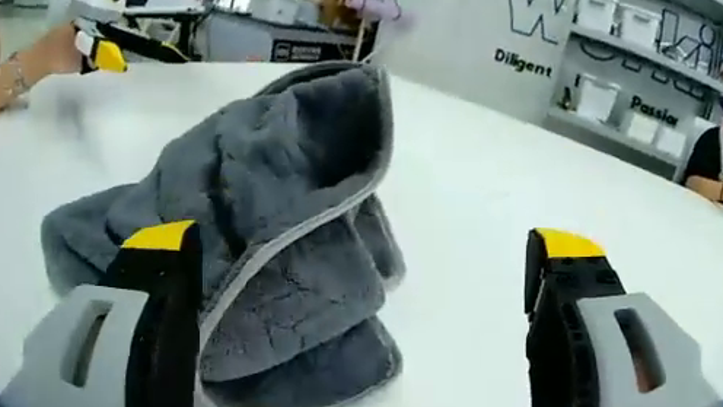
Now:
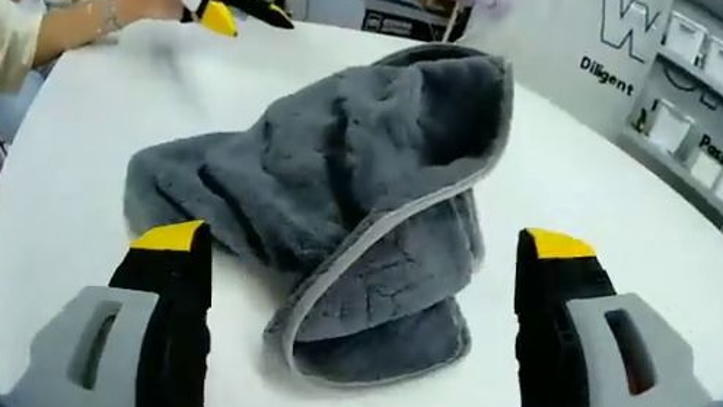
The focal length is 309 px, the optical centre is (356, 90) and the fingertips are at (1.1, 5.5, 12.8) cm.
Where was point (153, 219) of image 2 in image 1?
[67, 275]
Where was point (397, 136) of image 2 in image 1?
[277, 164]
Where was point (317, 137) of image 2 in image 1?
[200, 178]
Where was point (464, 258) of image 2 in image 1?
[371, 278]
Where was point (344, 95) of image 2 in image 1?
[221, 131]
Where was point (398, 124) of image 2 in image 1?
[277, 152]
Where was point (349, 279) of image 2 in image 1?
[241, 314]
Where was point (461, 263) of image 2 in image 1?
[369, 283]
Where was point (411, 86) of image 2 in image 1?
[286, 112]
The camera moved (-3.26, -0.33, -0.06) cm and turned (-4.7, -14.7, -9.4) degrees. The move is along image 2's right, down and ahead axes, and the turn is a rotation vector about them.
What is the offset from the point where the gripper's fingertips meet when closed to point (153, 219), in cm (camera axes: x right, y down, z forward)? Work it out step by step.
In image 1: (67, 275)
Lens distortion: too large to triangulate
Depth by eye ≈ 14.3 cm
Right of the camera ≈ -12.1 cm
Down from the camera ≈ 7.7 cm
Offset = (right, down, depth) − fingertips = (-12.1, 7.7, 14.3) − (1.1, 5.5, 12.8) = (-13.2, 2.2, 1.5) cm
Between the fingers? no
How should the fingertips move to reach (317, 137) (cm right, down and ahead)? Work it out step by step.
In image 1: (200, 178)
Lens distortion: too large to triangulate
Depth by eye ≈ 19.4 cm
Right of the camera = (x − centre x) × depth / focal length = (317 − 356) × 19.4 / 309 = -2.4 cm
Down from the camera = (y − centre y) × depth / focal length = (137 − 90) × 19.4 / 309 = 3.0 cm
Offset = (right, down, depth) − fingertips = (-2.4, 3.0, 19.4) − (1.1, 5.5, 12.8) = (-3.5, -2.5, 6.6) cm
Between the fingers? no
